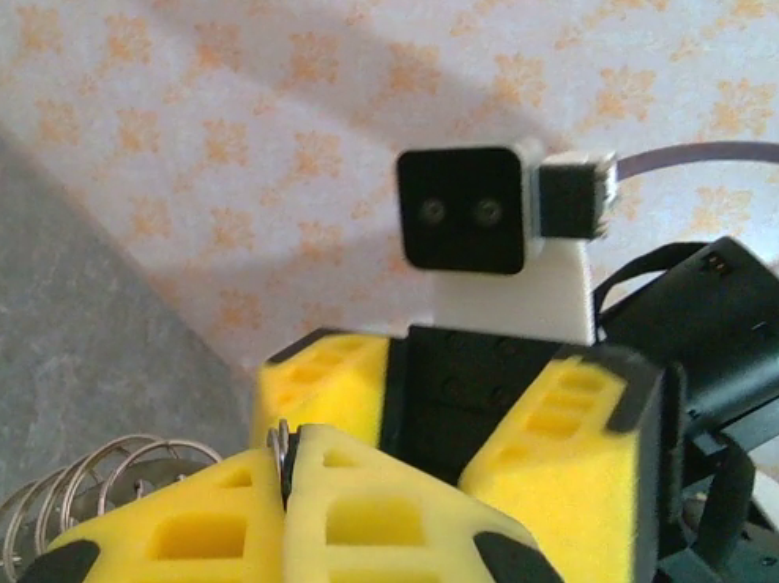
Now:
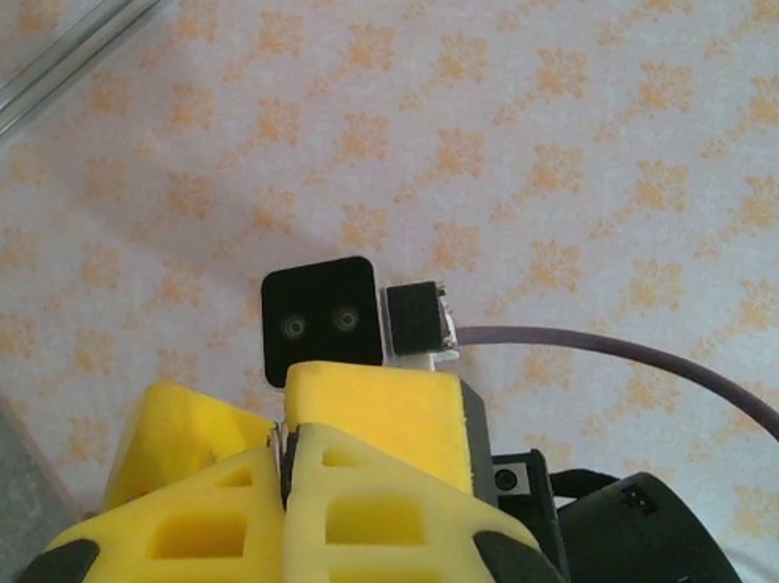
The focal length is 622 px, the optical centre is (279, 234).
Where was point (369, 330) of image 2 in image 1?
moved
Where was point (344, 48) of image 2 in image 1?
out of view
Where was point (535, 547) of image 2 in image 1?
on the gripper
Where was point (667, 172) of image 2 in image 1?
out of view
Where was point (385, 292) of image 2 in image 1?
moved
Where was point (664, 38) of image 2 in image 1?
out of view
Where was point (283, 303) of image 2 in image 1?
moved
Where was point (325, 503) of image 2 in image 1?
on the gripper
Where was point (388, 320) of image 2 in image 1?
moved
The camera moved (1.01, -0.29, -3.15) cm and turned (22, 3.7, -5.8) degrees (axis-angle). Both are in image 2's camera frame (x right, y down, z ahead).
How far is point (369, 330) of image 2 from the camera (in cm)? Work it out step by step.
In image 1: it moved, so can't triangulate
Estimated depth ≈ 20.0 cm
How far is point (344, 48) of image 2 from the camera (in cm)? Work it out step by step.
In image 1: out of view, so can't triangulate
Estimated depth ≈ 64.1 cm
